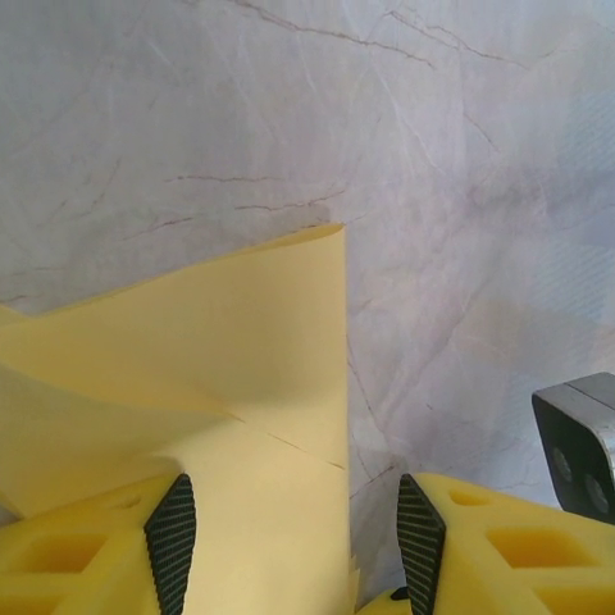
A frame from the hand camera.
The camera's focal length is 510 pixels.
Wrist camera view: which way, up or down, to aim the gripper at the paper near (206, 368)? Tell me briefly.
Up from the camera's view.
How much distance separates the camera from the paper near (206, 368)? Round it. Tell me briefly.
I'd say 0.09m.
Do we move right or left to line up with the paper near (206, 368)? Tell me briefly.
My answer: left.
